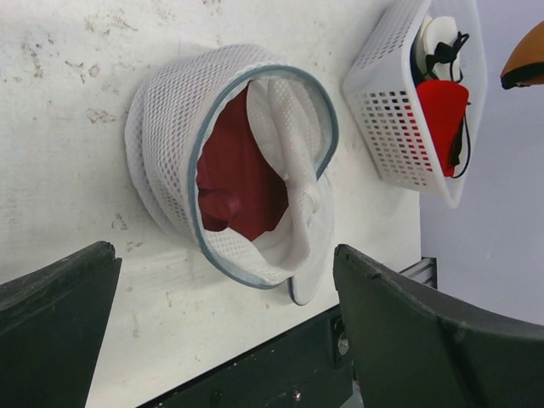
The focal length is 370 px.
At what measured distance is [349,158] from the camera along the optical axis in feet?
1.762

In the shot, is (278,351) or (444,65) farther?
(444,65)

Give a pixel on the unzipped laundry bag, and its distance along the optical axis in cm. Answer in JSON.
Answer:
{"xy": [167, 111], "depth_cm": 21.7}

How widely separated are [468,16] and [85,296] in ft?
2.470

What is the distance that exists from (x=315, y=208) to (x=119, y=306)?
0.173 metres

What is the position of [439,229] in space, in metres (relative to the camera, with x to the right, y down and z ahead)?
(0.344, 0.054, 0.797)

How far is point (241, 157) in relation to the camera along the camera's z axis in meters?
0.321

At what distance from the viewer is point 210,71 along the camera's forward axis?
20.7 cm

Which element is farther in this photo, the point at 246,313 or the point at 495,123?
the point at 495,123

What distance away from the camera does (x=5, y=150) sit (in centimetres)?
21.0

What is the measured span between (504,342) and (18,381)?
0.315 ft

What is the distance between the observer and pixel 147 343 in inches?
11.27

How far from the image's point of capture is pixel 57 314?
0.094 metres

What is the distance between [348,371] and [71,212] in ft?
1.458

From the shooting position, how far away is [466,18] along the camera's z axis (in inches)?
25.82

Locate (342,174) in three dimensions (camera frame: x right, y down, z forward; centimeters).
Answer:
(9.5, -4.0, 52.1)

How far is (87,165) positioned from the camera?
0.815 feet

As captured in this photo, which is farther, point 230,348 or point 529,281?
point 529,281
